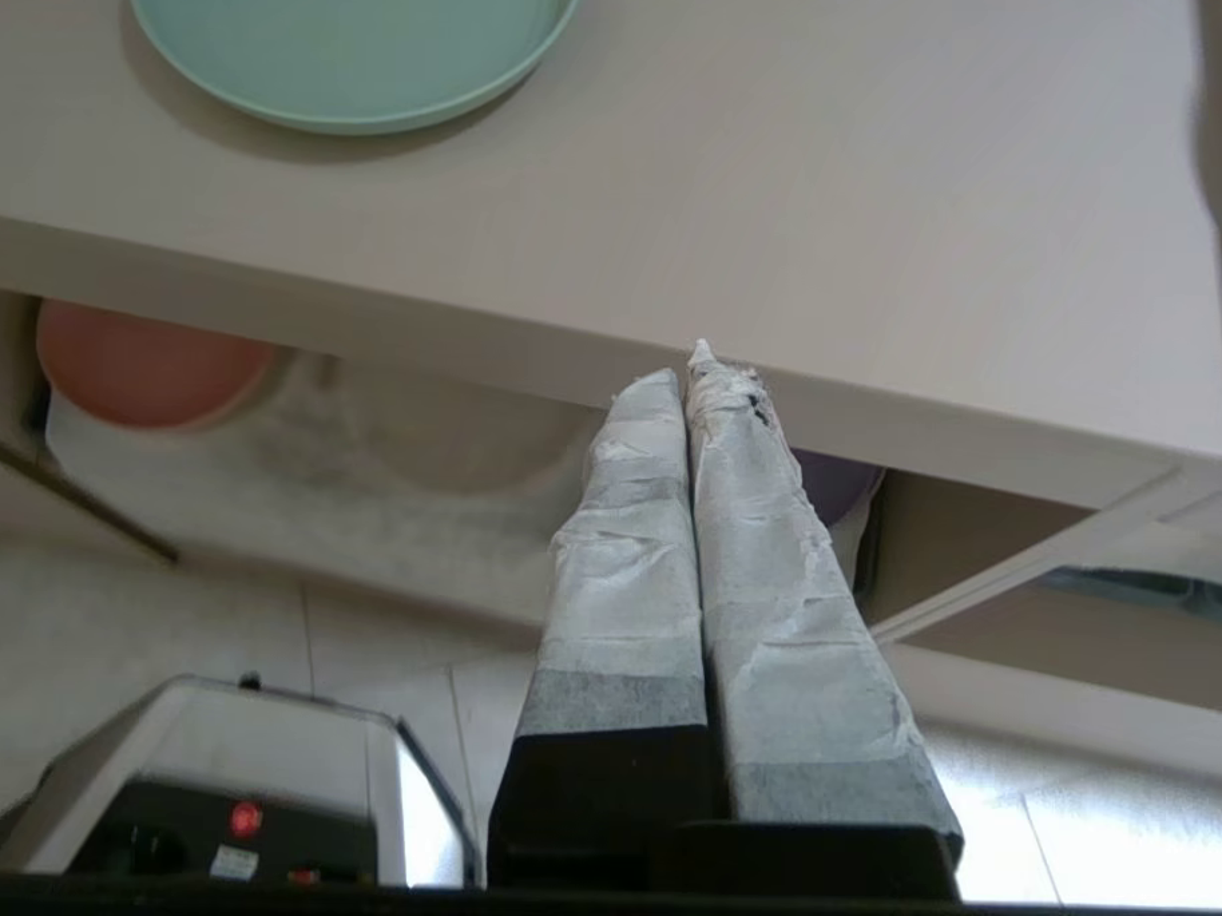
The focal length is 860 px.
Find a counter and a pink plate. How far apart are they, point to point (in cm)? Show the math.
Counter: at (824, 222), depth ≈ 35.3 cm
Pink plate: at (143, 360), depth ≈ 75.2 cm
Difference across the image ≈ 50.2 cm
Depth difference = 75.2 - 35.3 = 39.9 cm
Distance = sqrt(difference across the image^2 + depth difference^2) = sqrt(50.2^2 + 39.9^2) = 64.1 cm
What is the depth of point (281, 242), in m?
0.331
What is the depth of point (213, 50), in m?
0.362
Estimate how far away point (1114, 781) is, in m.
1.095
